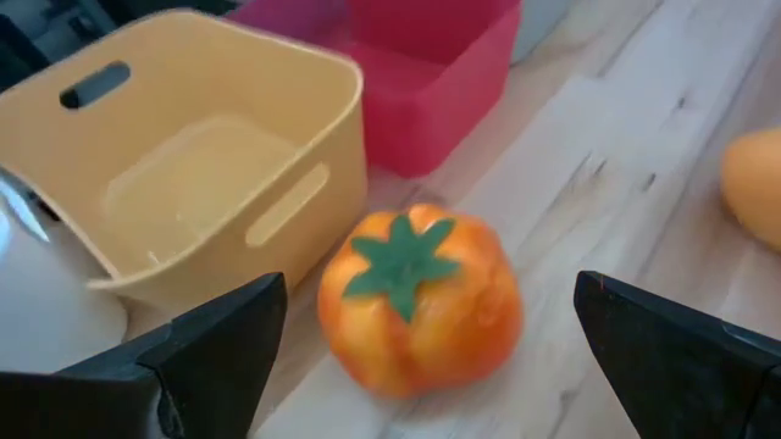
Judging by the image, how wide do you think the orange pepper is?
7.3 cm
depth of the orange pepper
13.1 cm
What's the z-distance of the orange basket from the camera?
27.5 cm
